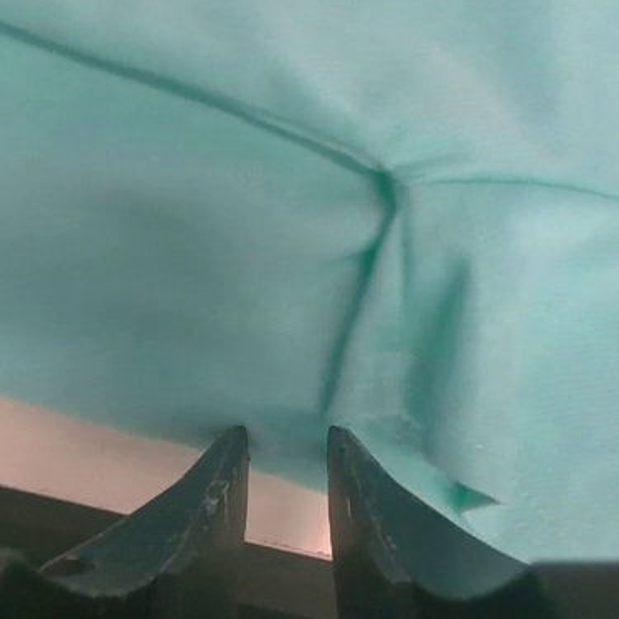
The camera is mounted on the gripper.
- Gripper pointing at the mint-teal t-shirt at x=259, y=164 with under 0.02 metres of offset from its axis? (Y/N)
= N.
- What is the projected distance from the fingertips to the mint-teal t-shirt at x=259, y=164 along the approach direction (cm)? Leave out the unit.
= 5
